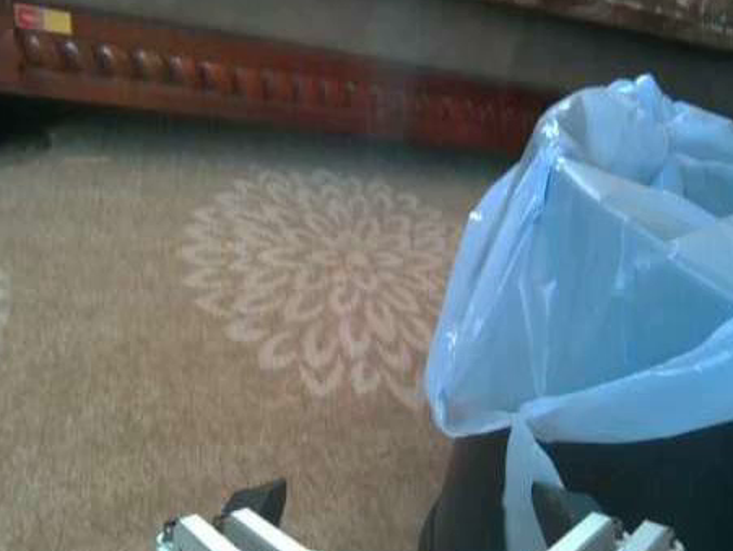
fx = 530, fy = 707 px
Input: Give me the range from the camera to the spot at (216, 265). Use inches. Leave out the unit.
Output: 25.1
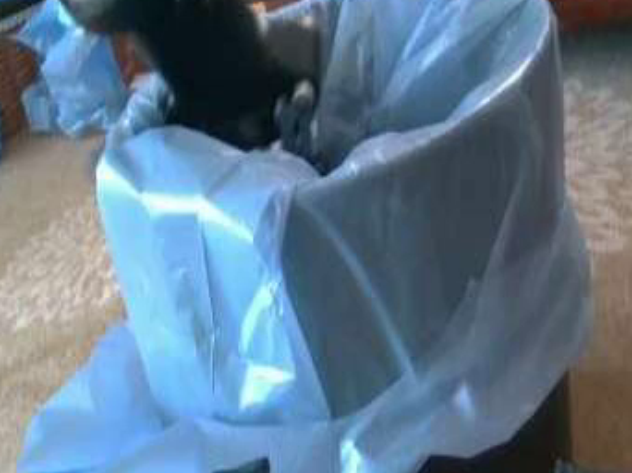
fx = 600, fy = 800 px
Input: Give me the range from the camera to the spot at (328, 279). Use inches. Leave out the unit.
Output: 8.7
